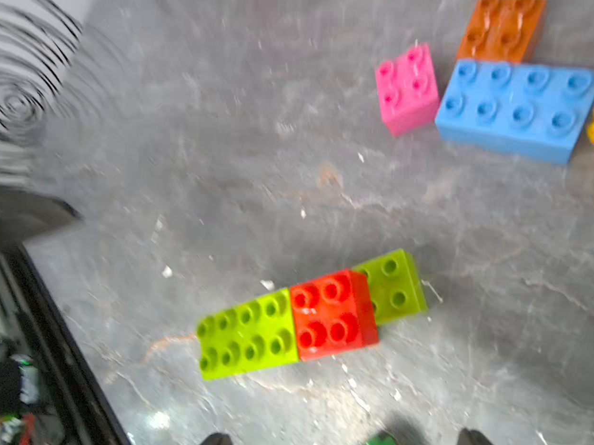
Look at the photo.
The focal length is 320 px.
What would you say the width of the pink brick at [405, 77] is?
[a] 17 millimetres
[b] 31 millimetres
[b] 31 millimetres
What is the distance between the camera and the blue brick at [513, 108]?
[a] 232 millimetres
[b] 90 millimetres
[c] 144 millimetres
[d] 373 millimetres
[c] 144 millimetres
